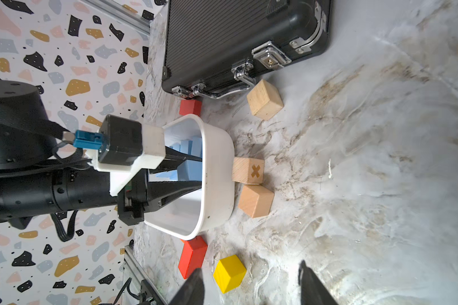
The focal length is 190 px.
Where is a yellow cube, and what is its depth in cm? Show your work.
Pixel: (231, 270)
Opposite edges: (215, 280), (243, 265)
Size in the image = sqrt((243 - 215)^2 + (280 - 265)^2) = 32 px
Actual size ≈ 4.2 cm
Distance = focal length * actual size / size in the image = 190 * 4.2 / 32 = 24.9 cm
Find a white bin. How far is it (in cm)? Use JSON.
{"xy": [210, 207], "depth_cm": 24.3}
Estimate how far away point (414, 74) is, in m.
0.152
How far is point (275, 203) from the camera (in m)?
0.239
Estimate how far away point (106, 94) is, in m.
0.616
